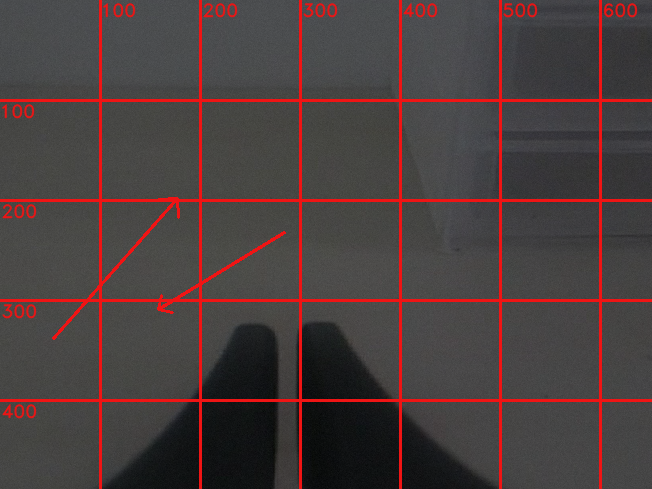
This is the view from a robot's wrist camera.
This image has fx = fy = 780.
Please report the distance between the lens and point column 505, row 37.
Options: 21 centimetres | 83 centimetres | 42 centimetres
42 centimetres
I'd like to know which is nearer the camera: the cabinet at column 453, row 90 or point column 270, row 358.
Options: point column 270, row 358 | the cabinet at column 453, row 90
point column 270, row 358
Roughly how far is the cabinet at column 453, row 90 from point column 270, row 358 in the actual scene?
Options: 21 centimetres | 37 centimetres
37 centimetres
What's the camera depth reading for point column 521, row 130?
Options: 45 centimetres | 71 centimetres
45 centimetres
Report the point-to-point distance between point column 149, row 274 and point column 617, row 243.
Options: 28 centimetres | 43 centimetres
28 centimetres
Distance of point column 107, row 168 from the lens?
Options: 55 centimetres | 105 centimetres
55 centimetres
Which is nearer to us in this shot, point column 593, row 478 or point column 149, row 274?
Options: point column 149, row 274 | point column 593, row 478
point column 593, row 478
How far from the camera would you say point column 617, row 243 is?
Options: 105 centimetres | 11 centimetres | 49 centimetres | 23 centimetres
49 centimetres
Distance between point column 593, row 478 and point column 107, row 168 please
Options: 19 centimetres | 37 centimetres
37 centimetres
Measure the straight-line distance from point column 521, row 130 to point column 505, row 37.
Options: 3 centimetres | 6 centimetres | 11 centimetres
6 centimetres
